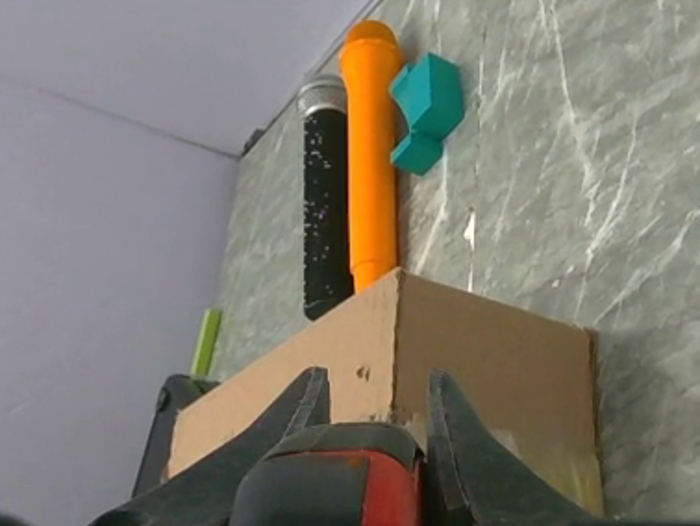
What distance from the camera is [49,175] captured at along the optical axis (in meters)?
0.874

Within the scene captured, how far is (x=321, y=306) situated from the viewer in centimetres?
51.6

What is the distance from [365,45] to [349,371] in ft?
1.119

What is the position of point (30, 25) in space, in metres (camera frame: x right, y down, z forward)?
(-0.336, -0.250, 0.803)

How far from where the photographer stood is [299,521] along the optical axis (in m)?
0.070

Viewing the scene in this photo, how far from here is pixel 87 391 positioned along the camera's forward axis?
2.673ft

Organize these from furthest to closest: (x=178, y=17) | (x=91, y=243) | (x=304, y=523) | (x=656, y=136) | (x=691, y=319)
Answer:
(x=91, y=243) → (x=178, y=17) → (x=656, y=136) → (x=691, y=319) → (x=304, y=523)

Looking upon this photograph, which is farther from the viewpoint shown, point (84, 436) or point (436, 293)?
point (84, 436)

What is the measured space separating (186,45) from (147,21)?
47 millimetres

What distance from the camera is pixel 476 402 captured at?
264 millimetres

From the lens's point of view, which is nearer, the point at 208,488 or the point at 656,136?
the point at 208,488

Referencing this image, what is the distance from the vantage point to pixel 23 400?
0.781 metres

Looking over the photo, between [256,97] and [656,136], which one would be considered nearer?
[656,136]

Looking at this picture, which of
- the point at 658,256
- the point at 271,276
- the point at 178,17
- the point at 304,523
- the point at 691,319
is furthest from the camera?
the point at 178,17

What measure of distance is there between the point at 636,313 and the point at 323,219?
29.5 centimetres

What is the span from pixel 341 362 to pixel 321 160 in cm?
31.7

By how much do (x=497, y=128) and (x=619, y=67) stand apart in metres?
0.095

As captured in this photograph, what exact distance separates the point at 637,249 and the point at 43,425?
0.678 meters

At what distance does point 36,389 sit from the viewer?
791 mm

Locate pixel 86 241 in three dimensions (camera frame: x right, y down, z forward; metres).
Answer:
(-0.304, -0.024, 0.869)

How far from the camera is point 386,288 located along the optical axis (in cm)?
27.3

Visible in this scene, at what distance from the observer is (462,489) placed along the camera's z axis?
0.281ft

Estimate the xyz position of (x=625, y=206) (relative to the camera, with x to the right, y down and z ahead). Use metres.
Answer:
(0.123, -0.025, 0.319)
